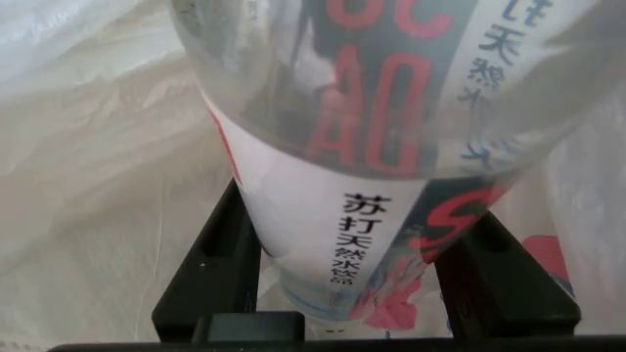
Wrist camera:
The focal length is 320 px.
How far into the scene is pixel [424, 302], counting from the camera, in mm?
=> 169
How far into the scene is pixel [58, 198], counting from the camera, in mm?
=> 173
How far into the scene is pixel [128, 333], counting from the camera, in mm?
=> 163
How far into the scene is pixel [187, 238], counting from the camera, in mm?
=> 184
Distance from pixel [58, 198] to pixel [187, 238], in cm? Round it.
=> 7
